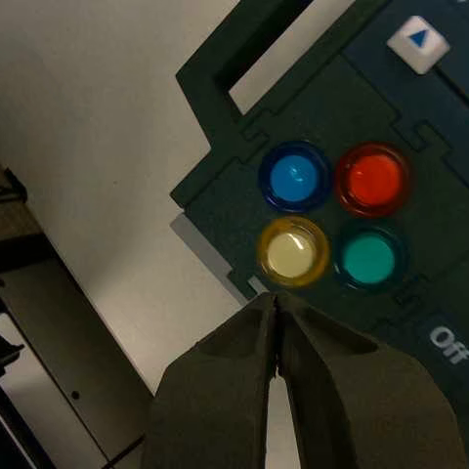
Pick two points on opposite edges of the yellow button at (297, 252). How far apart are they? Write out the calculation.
Real size ≈ 3.3 cm
Edges: (257, 252), (329, 252)
Apparent size = 329 - 257 = 72 px
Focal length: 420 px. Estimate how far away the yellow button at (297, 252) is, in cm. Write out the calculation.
Distance = focal length · real size / apparent size = 420 · 3.3 / 72 = 19.2 cm
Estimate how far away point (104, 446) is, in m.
0.441
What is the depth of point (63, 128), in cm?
29.8
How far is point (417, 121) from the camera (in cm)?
17.2
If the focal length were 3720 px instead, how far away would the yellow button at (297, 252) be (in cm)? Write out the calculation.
Distance = focal length · real size / apparent size = 3720 · 3.3 / 72 = 170.5 cm
